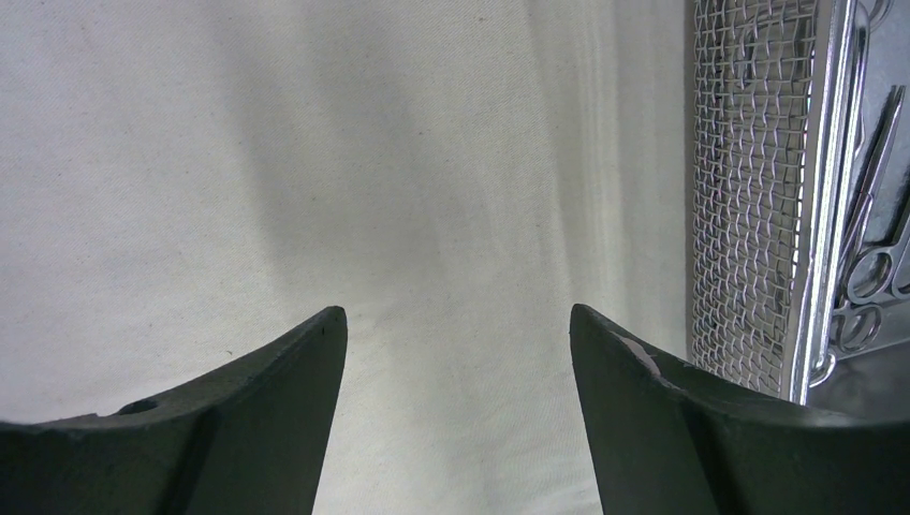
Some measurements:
Operator: does the gripper's pointing line pass within 5 cm of the cloth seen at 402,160
Robot: yes
Operator: How far to go forward till I'm level with the cloth? Tell me briefly.
Robot: 5.6 cm from the fingertips.
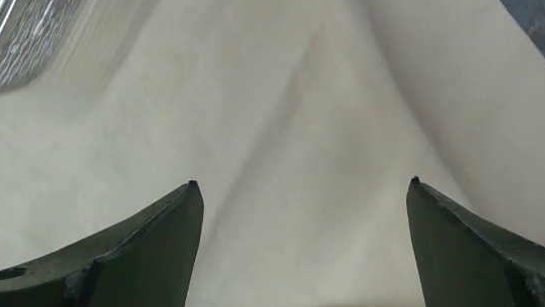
Operator: How far to go forward till I'm level with the cloth seen at 330,71? Tell me briefly.
Robot: 10.3 cm from the fingertips.
